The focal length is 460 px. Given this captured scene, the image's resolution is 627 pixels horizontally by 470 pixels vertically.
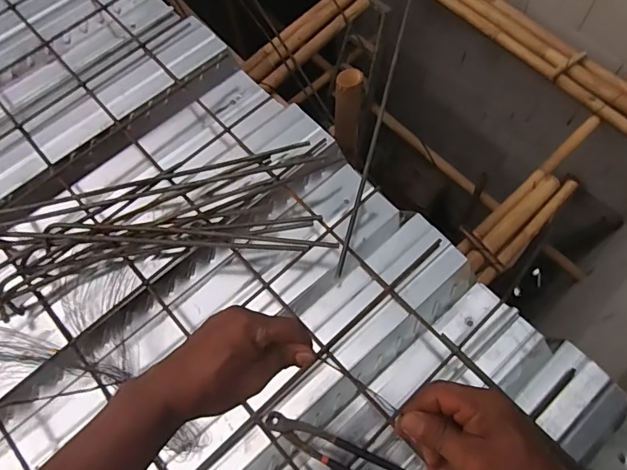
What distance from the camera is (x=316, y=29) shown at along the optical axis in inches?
98.87

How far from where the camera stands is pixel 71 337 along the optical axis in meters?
0.850

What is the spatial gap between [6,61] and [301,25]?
1678 millimetres

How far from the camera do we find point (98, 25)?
119.8 cm

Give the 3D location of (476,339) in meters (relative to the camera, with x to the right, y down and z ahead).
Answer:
(0.300, 0.190, 0.829)

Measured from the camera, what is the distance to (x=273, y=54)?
8.139 feet

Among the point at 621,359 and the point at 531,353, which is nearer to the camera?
the point at 531,353

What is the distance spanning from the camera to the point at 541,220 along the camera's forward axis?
2041mm

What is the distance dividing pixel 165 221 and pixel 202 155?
0.576ft

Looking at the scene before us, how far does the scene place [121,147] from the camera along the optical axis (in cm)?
105.4

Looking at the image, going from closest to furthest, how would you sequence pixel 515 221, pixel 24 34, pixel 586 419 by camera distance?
1. pixel 586 419
2. pixel 24 34
3. pixel 515 221

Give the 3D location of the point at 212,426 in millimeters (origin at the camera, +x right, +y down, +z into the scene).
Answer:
(-164, 317, 785)

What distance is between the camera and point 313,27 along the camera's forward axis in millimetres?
2505

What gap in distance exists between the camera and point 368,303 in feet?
2.713

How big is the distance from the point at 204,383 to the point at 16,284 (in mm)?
706

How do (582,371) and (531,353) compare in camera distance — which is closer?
(582,371)

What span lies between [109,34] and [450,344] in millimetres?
1099

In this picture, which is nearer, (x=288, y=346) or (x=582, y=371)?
(x=288, y=346)

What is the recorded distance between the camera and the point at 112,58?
1.141 m

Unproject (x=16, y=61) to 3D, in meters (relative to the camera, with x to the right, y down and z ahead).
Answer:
(-0.704, -0.415, 1.157)

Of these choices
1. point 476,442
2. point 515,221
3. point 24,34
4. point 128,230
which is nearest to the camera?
point 476,442

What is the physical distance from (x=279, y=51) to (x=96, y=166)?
1.655m

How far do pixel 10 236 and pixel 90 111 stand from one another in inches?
12.00
